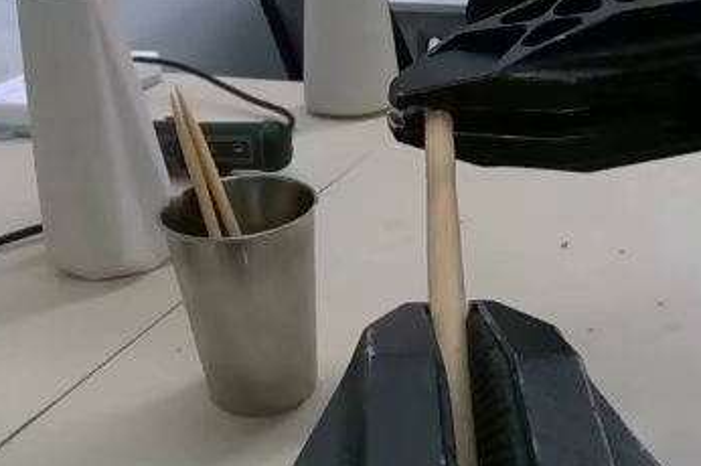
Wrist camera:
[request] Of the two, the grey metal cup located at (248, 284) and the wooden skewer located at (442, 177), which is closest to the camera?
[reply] The wooden skewer is closest.
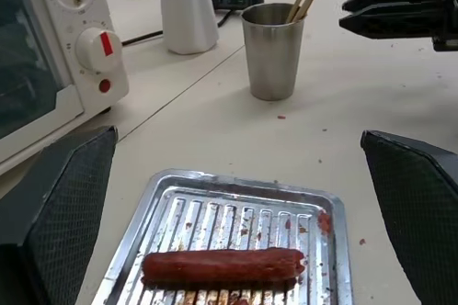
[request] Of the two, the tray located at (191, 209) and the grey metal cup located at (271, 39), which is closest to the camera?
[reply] The tray is closest.
